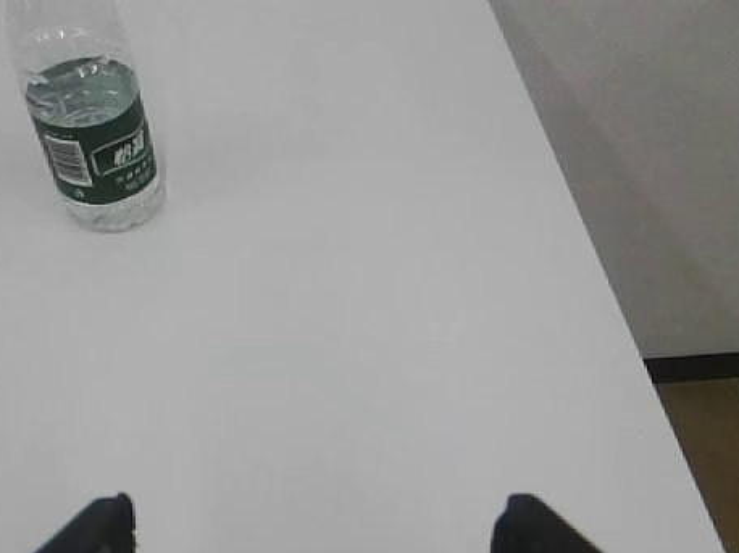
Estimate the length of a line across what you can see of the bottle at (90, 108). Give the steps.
Real span ≈ 5.5 cm
Opposite edges: (32, 124), (140, 96)
Apparent span = √((140 − 32)² + (124 − 96)²) = 112 px
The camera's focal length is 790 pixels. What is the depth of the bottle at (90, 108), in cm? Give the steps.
Distance = focal length × real span / apparent span = 790 × 5.5 / 112 = 38.8 cm
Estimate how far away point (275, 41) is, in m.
0.567
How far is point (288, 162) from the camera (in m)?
0.486
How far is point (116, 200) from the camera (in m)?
0.425
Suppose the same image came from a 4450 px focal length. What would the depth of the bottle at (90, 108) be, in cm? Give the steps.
Distance = focal length × real span / apparent span = 4450 × 5.5 / 112 = 218.5 cm
